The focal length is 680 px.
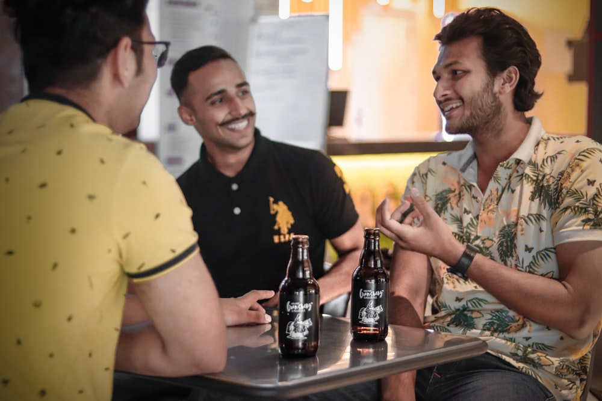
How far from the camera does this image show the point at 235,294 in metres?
2.68

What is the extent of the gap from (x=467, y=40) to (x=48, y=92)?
5.13ft

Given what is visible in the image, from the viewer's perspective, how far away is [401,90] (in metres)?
5.46

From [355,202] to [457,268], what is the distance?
3.26 meters

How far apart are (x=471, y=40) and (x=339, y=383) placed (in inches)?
59.3

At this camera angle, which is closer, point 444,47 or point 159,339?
point 159,339

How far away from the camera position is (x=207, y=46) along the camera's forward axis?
2957mm

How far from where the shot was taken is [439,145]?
5.35 meters

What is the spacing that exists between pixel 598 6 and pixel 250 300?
484 cm

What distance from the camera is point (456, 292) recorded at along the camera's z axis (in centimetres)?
217

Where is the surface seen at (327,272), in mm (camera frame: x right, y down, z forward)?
(103, 285, 2678)

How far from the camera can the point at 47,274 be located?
1.19m

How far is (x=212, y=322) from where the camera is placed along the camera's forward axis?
1263 mm

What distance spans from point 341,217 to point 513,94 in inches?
32.6

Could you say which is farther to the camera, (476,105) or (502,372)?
(476,105)

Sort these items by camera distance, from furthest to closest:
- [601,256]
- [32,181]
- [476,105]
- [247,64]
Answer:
[247,64]
[476,105]
[601,256]
[32,181]

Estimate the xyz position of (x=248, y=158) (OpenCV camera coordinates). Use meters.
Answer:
(-0.22, -0.18, 2.84)

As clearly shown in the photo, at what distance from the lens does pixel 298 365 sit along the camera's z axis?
1381 mm

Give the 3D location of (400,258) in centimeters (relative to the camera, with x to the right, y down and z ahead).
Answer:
(34, 20, 233)

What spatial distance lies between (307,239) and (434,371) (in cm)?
84

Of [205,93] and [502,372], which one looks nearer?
[502,372]

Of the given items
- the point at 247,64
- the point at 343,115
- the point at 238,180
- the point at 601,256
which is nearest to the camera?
the point at 601,256

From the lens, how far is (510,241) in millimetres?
2102
